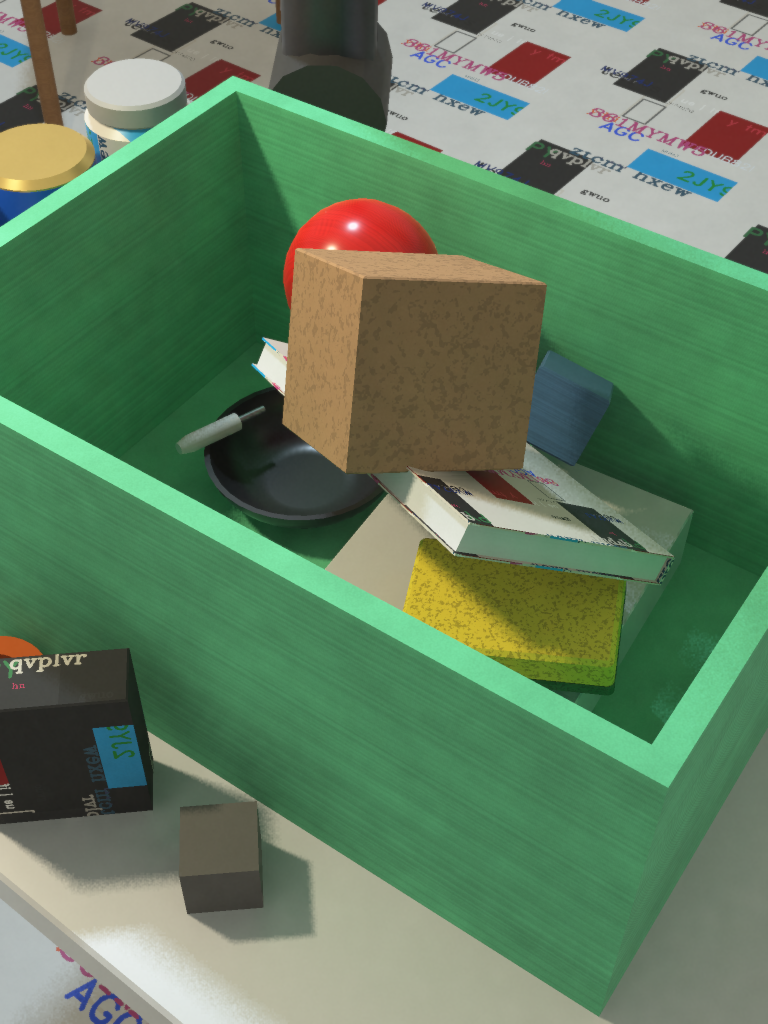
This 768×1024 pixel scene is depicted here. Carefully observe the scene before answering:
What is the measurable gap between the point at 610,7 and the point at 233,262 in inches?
75.34

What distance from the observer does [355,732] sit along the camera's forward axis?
501 mm

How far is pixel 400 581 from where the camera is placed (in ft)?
2.054

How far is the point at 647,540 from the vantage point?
0.568m

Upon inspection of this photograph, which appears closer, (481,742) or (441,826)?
(481,742)

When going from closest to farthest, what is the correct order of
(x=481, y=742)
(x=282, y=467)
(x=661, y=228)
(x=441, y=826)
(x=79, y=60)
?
(x=481, y=742) → (x=441, y=826) → (x=282, y=467) → (x=661, y=228) → (x=79, y=60)

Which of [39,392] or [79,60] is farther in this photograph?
[79,60]

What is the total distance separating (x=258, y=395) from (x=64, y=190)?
16.1 centimetres

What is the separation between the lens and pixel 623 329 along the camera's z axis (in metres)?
0.636

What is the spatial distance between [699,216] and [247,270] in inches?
53.41

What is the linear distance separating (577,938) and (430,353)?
0.746 ft

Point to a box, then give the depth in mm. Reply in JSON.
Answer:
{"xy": [411, 360], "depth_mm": 507}

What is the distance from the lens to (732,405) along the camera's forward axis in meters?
0.625

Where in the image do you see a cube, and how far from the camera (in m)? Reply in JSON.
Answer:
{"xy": [221, 857], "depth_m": 0.540}

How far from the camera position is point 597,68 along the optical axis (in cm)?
227.4

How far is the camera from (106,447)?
0.726 m

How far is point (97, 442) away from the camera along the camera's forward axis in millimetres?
717

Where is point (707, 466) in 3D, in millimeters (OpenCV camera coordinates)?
(160, -23, 658)

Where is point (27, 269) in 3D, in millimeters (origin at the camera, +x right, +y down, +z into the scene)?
(-165, -112, 614)
